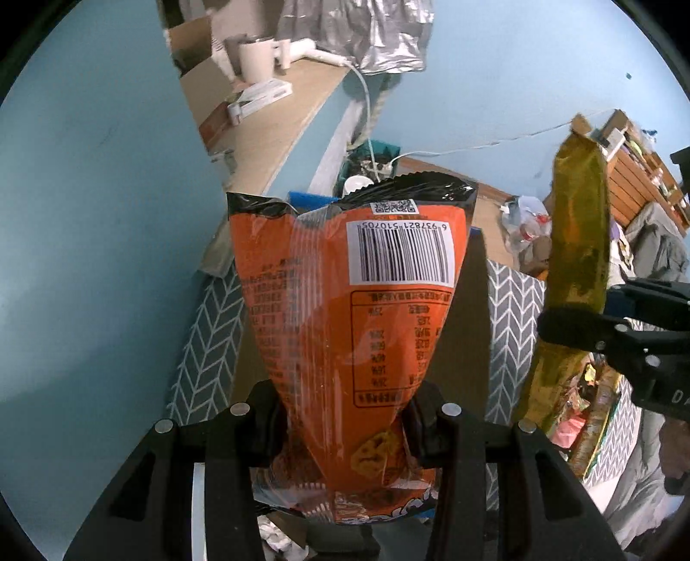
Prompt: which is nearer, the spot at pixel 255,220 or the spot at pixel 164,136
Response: spot at pixel 255,220

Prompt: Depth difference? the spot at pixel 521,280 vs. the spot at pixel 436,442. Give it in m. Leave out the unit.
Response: 0.301

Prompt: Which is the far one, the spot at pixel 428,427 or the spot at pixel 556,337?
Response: spot at pixel 556,337

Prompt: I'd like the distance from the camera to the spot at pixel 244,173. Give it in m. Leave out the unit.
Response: 0.370

